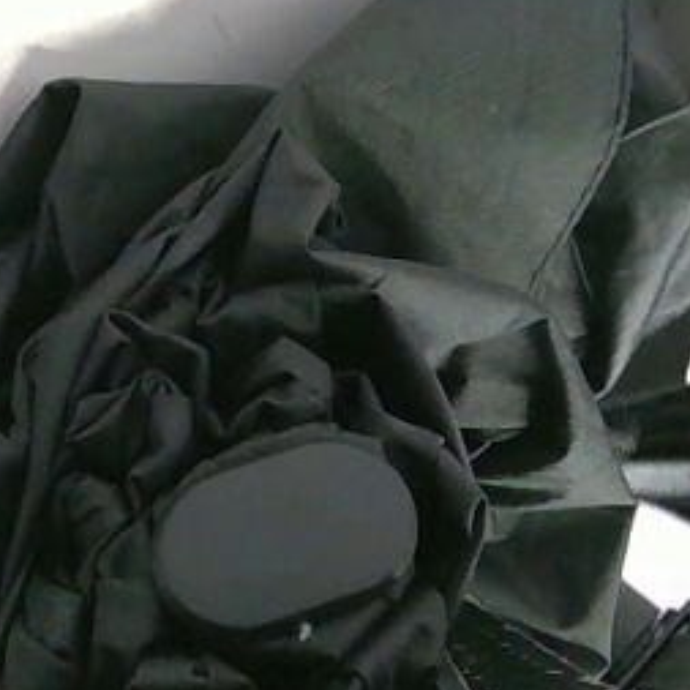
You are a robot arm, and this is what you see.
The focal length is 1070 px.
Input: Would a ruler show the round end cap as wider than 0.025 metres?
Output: No
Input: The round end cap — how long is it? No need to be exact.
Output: 0.02 metres
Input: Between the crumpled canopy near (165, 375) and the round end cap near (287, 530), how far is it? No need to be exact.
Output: 0.02 metres
